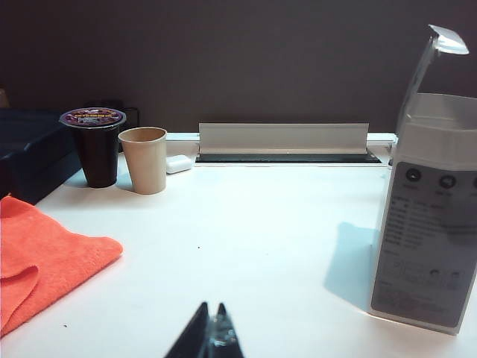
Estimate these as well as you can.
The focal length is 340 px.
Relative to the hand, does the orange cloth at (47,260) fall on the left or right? Left.
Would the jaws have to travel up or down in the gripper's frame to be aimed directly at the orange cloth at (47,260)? Down.
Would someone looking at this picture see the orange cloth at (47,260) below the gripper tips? No.
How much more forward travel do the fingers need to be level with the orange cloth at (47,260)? 0.228 metres.
